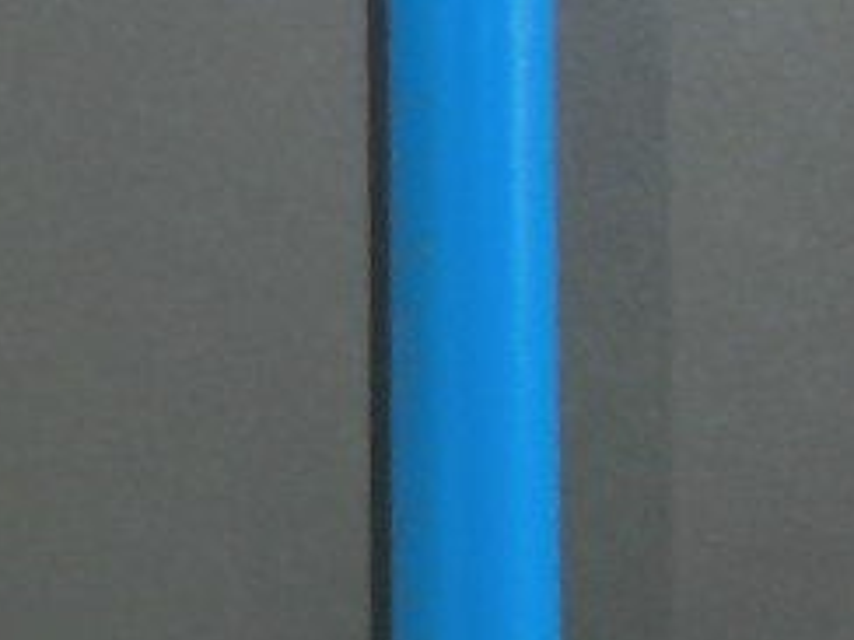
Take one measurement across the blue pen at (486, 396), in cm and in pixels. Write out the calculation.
Real size ≈ 1.5 cm
Edge pixels: (394, 397), (555, 396)
Size in pixels = √((555 − 394)² + (397 − 396)²) = 161 px
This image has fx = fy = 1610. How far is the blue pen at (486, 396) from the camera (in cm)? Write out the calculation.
Distance = focal length × real size ÷ size in pixels = 1610 × 1.5 ÷ 161 = 15.0 cm
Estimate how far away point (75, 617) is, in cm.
15.8
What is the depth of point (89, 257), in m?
0.161
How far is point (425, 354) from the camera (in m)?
0.147
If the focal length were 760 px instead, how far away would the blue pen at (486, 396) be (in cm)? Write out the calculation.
Distance = focal length × real size ÷ size in pixels = 760 × 1.5 ÷ 161 = 7.1 cm
